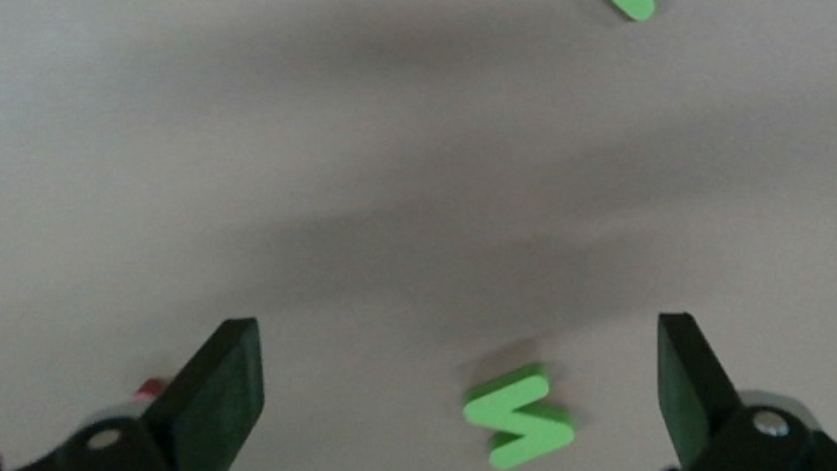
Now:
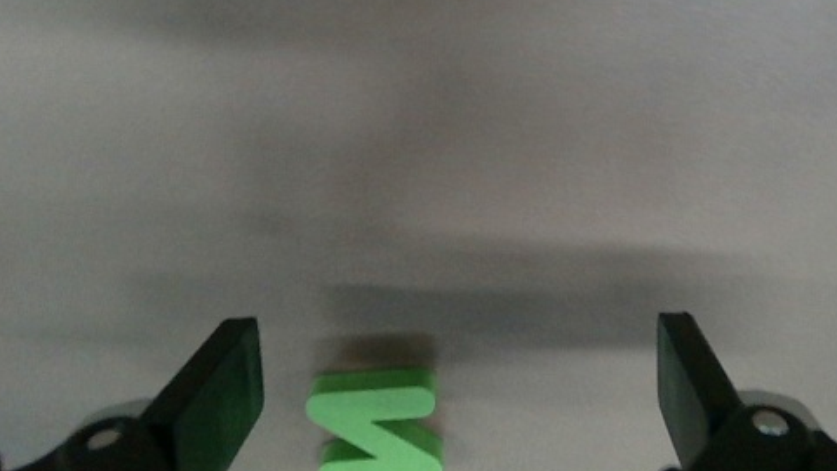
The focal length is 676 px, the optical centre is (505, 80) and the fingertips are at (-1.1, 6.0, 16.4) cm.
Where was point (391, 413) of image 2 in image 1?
[521, 401]
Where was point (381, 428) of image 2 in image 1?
[520, 413]
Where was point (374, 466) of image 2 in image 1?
[526, 442]
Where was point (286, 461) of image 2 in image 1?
[468, 459]
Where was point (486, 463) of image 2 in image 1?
[605, 420]
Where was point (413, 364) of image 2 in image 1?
[527, 362]
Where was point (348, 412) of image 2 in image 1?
[493, 409]
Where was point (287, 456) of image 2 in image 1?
[468, 454]
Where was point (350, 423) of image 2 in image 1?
[497, 416]
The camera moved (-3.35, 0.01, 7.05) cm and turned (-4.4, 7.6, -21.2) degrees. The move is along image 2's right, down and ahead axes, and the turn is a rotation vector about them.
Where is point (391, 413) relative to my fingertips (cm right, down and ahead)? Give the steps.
Same point in image 1: (521, 401)
Lens distortion: small
Corrected for the turn = (521, 401) rotated by (4.4, -7.6, 21.2) degrees = (328, 313)
Disparity in y = 313 − 413 = -100 px
Pixels from centre = 313 − 80 = 233 px
Depth = (focal length × move down − pixels from centre × move ahead) / disparity = (676 × 0.01 − 233 × 7.05) / (-100) = (6.76 − 1642.65) / (-100) = -1635.89 / (-100) = 16.4 cm
Right of the camera = (x − centre x) × depth / focal length = (391 − 505) × 16.4 / 676 = -2.8 cm
Down from the camera = (y − centre y) × depth / focal length = (413 − 80) × 16.4 / 676 = 8.1 cm
From the fingertips = (right, down, depth) − fingertips = (-2.8, 8.1, 16.4) − (-1.1, 6.0, 16.4) = (-1.7, 2.1, 0.0) cm
Would the fingertips close on that exact spot? no
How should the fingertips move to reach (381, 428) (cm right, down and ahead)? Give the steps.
Same point in image 1: (520, 413)
Lens distortion: small
Corrected for the turn = (520, 413) rotated by (4.4, -7.6, 21.2) degrees = (322, 324)
Disparity in y = 324 − 428 = -104 px
Pixels from centre = 324 − 80 = 244 px
Depth = (focal length × move down − pixels from centre × move ahead) / disparity = (676 × 0.01 − 244 × 7.05) / (-104) = (6.76 − 1720.2) / (-104) = -1713.44 / (-104) = 16.5 cm
Right of the camera = (x − centre x) × depth / focal length = (381 − 505) × 16.5 / 676 = -3.0 cm
Down from the camera = (y − centre y) × depth / focal length = (428 − 80) × 16.5 / 676 = 8.5 cm
From the fingertips = (right, down, depth) − fingertips = (-3.0, 8.5, 16.5) − (-1.1, 6.0, 16.4) = (-1.9, 2.5, 0.1) cm
Would the fingertips close on that exact spot? no
